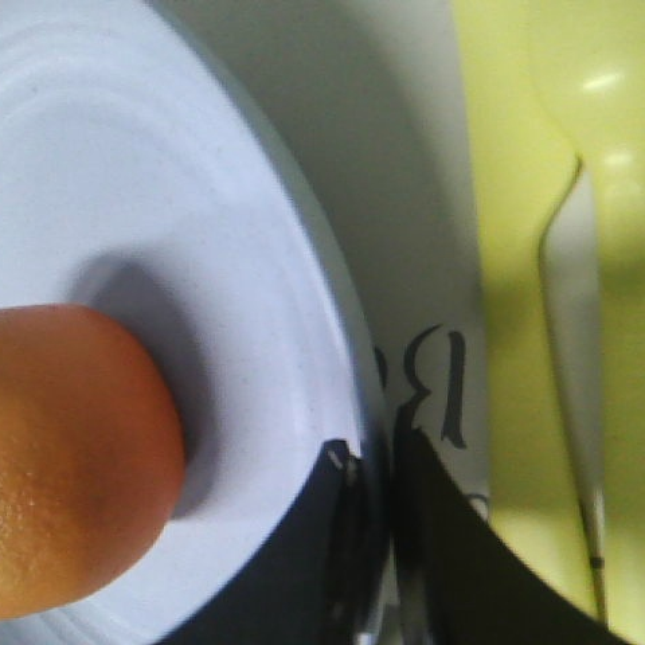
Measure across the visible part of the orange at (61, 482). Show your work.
Physical span ≈ 6.6 cm
Edges: (61, 305), (61, 604)
Span in the image = 604 - 305 = 299 px
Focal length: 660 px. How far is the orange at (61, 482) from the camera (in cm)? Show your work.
Distance = focal length × physical span / span in the image = 660 × 6.6 / 299 = 14.6 cm
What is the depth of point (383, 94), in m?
0.148
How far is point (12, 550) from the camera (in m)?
0.129
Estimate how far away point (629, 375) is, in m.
0.118
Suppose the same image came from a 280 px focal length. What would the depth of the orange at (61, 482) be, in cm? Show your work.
Distance = focal length × physical span / span in the image = 280 × 6.6 / 299 = 6.2 cm
